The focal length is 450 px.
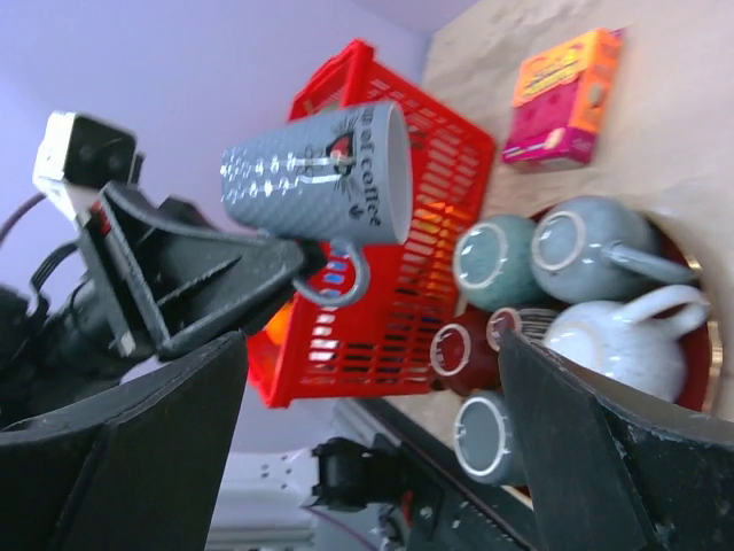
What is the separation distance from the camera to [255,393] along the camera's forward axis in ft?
2.834

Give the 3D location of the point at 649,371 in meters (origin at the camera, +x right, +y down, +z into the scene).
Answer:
(0.194, 0.063, 0.317)

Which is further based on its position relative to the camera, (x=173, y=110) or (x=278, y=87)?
(x=278, y=87)

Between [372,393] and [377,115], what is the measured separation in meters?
0.444

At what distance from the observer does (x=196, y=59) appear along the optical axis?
758 millimetres

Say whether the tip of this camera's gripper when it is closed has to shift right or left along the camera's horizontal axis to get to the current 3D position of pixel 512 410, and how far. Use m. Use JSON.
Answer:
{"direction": "right", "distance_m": 0.041}

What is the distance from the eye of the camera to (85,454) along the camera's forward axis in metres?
0.067

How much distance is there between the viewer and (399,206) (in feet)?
0.708

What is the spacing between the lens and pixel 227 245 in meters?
0.232

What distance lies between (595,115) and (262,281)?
420 mm

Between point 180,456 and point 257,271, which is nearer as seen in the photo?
point 180,456

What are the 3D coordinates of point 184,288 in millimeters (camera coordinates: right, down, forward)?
(-99, 3, 231)

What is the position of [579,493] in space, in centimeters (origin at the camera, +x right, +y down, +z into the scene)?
(4.0, 4.1, 8.8)

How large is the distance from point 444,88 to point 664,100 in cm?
45.3

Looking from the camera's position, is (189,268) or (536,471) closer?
(536,471)

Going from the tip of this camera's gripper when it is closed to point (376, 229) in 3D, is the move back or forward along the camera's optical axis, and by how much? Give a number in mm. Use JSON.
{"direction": "forward", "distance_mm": 61}

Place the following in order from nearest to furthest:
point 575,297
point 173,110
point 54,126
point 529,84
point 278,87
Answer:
point 54,126 < point 575,297 < point 529,84 < point 173,110 < point 278,87

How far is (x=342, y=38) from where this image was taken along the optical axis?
0.866m

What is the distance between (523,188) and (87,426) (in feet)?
1.869

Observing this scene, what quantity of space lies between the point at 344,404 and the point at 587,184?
616 mm

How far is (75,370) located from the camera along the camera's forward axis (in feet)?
0.842

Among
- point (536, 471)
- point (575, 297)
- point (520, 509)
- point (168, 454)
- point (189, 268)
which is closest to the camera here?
point (168, 454)

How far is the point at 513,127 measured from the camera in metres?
0.547

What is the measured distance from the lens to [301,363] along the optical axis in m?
0.527

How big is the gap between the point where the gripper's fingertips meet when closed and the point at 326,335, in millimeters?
400

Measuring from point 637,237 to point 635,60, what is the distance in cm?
22.4

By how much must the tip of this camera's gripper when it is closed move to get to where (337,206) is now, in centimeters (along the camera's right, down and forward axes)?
(-1.6, -5.3, 5.8)
